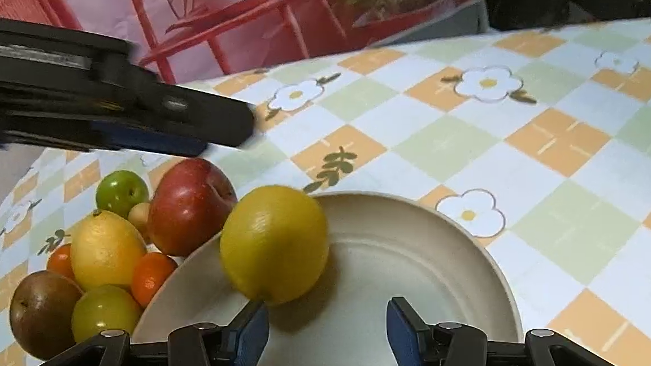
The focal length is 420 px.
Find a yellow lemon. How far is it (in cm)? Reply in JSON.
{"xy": [274, 243], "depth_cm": 19.7}
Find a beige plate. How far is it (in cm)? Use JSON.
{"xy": [432, 265], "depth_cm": 20.1}
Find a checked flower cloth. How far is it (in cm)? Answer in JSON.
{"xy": [600, 164], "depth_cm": 22.0}
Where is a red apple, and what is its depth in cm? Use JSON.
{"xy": [191, 205], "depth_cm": 23.9}
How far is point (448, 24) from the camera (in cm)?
110.9
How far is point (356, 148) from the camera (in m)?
0.31
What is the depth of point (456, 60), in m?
0.35
